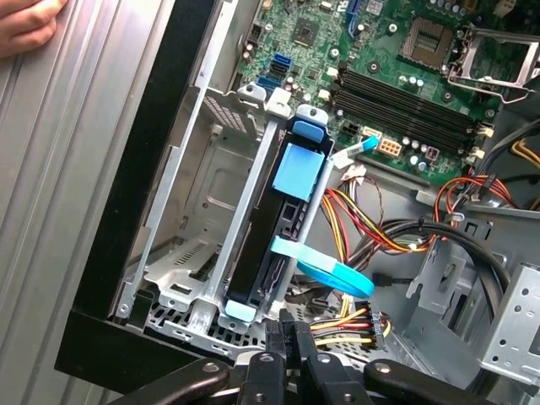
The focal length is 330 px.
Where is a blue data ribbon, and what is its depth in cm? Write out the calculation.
Location: (314, 263)
Endpoints: (272, 243), (371, 292)
Apparent span = sqrt((371 - 272)**2 + (292 - 243)**2) = 110 px
Physical span ~ 6.1 cm
Depth = focal length * physical span / apparent span = 330 * 6.1 / 110 = 18.3 cm
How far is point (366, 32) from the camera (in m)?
0.308
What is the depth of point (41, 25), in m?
0.315
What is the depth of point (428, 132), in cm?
30.8
